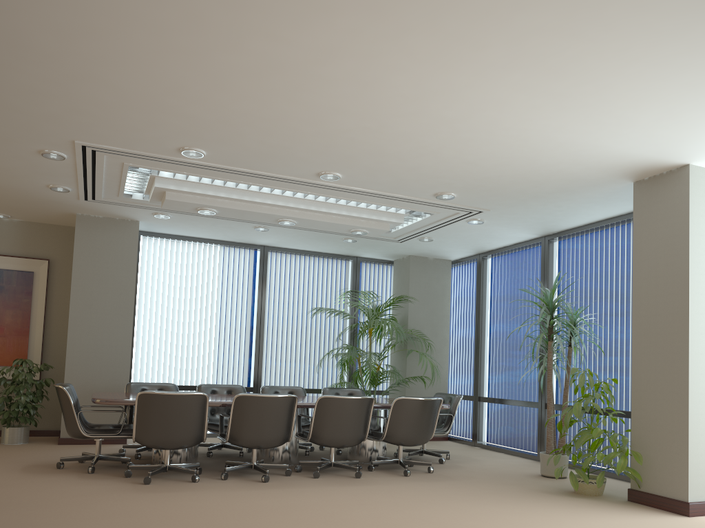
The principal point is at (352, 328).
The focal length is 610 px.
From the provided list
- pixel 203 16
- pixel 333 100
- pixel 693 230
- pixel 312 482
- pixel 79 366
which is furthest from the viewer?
pixel 79 366

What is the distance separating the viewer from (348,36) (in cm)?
350

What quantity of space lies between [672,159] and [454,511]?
354cm

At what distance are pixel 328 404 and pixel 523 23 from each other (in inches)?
154

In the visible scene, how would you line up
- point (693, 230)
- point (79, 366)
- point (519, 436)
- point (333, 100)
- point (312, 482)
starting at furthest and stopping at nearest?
point (519, 436)
point (79, 366)
point (312, 482)
point (693, 230)
point (333, 100)

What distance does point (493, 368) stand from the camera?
9.29 metres

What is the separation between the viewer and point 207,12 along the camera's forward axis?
3.31m

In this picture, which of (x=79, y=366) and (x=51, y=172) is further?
(x=79, y=366)

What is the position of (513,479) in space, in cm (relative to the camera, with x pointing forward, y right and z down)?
(660, 175, 164)

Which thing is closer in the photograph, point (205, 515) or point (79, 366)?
point (205, 515)

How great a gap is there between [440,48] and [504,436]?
21.6 ft

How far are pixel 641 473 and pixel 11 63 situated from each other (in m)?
5.99

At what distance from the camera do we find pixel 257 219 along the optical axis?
722cm

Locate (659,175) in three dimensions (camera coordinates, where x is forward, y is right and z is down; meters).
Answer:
(5.60, 2.83, -1.41)

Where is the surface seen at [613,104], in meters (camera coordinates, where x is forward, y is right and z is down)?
(4.22, 1.81, -1.56)

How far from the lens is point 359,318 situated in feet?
34.3

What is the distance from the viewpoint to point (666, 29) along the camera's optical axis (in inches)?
130

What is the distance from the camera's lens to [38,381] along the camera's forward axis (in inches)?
312

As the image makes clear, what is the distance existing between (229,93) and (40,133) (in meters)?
2.02

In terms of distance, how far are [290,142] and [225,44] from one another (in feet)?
5.17

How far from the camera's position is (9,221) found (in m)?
8.55

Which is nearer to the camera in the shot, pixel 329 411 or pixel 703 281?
pixel 703 281

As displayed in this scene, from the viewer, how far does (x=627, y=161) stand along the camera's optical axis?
5.33m
